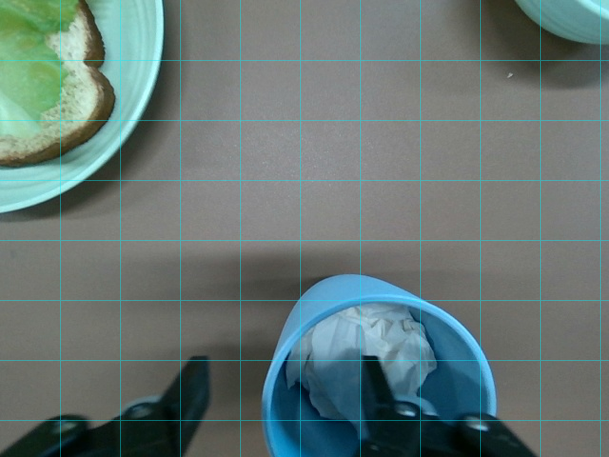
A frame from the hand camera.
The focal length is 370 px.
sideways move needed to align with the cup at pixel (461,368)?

7.1 centimeters to the right.

